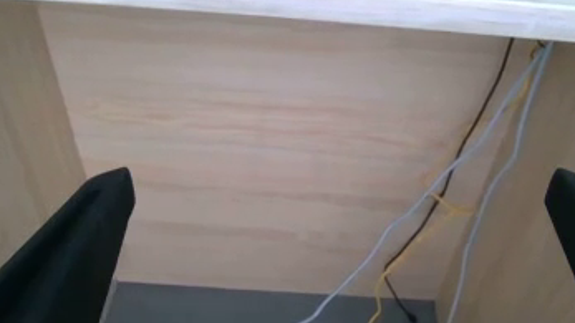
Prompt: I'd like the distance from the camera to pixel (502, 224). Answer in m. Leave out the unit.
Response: 0.877

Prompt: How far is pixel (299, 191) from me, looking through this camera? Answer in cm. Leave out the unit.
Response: 101.2

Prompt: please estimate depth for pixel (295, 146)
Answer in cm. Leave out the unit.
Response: 94.3

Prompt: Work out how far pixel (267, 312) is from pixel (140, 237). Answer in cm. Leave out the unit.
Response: 30.7

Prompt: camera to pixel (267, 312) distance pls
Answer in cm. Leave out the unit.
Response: 116.0

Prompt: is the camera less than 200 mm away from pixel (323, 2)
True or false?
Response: False.

